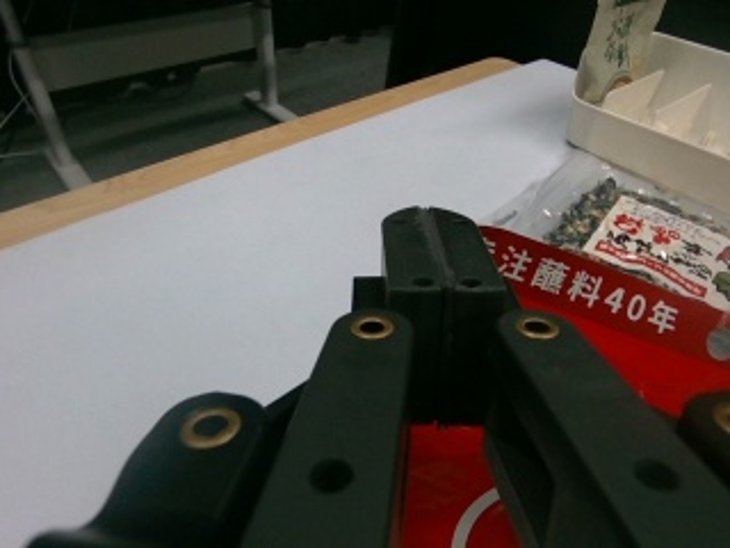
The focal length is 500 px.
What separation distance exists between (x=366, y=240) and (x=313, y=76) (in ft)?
7.183

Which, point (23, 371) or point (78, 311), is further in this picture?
point (78, 311)

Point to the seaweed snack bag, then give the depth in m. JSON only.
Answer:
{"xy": [696, 254], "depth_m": 0.352}

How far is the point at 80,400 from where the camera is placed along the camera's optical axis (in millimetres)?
264

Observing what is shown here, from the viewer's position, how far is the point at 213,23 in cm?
173.7

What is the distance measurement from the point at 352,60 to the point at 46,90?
1.473 m

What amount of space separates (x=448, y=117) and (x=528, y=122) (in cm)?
9.0

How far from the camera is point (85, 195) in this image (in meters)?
0.425

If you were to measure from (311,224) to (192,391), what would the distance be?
0.161m

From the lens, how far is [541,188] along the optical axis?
427mm

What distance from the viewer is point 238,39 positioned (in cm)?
183.6

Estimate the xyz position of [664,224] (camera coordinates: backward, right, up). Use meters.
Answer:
(-0.380, 0.239, 0.039)

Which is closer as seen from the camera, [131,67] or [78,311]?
[78,311]

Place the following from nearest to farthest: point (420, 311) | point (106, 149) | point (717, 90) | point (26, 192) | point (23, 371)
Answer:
point (420, 311) < point (23, 371) < point (717, 90) < point (26, 192) < point (106, 149)

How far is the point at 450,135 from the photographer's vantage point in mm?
508

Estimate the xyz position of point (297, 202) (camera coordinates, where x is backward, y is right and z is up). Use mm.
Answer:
(-406, -54, 58)

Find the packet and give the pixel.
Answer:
(696, 343)

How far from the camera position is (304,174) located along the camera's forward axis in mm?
438

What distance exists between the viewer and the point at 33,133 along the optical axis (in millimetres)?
1781
